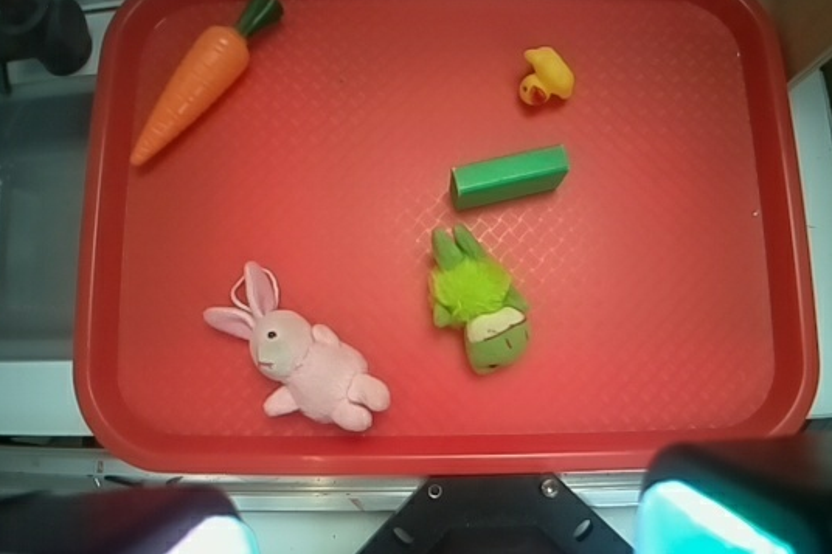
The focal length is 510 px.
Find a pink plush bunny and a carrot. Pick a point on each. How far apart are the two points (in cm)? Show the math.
Pink plush bunny: at (303, 357), depth ~ 27.2 cm
Carrot: at (194, 84), depth ~ 29.8 cm
Difference in the image plane ~ 17.8 cm
Depth difference = 29.8 - 27.2 = 2.6 cm
Total distance = sqrt(difference in the image plane**2 + depth difference**2) = sqrt(17.8**2 + 2.6**2) = 18.0 cm
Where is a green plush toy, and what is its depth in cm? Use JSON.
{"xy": [477, 308], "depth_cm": 28.4}
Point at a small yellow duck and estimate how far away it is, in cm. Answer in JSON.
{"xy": [550, 76], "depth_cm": 29.9}
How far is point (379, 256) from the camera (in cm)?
30.5
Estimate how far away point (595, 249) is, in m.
0.309
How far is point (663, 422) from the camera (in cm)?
29.9
